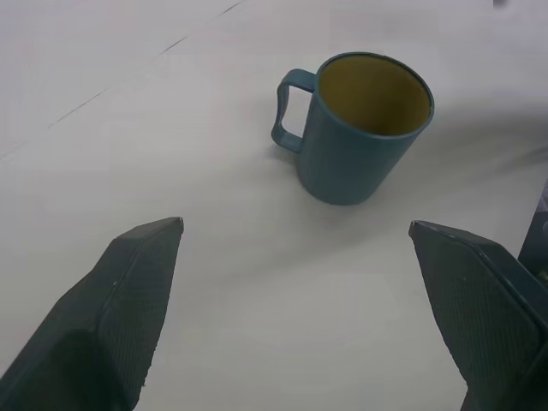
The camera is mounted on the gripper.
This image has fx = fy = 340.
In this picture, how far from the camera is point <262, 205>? 27.5cm.
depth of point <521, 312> 6.0cm.
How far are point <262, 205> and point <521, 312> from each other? 22.2cm.
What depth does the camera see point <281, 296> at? 24.1cm.
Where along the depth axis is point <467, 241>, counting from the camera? 7.6cm.
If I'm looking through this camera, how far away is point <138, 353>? 6.9cm.
